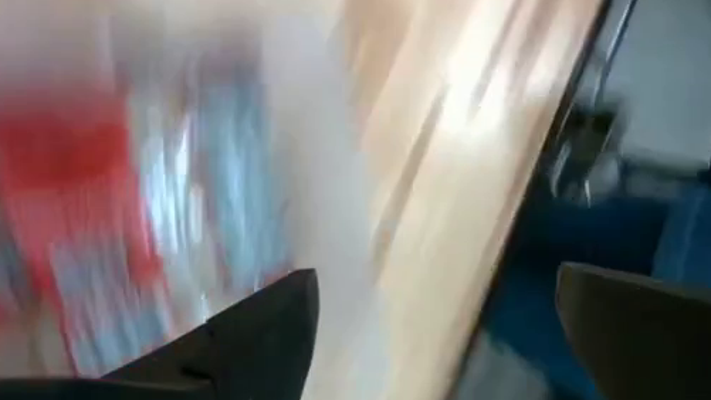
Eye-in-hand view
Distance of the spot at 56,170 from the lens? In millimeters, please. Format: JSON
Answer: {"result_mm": 174}
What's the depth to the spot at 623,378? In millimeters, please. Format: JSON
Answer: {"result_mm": 75}
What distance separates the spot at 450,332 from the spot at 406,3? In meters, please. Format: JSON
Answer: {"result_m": 0.24}
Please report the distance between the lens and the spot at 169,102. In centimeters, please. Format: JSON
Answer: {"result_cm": 20}
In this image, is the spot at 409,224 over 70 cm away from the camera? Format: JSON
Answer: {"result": false}
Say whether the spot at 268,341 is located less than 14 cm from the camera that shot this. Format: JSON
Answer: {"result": true}
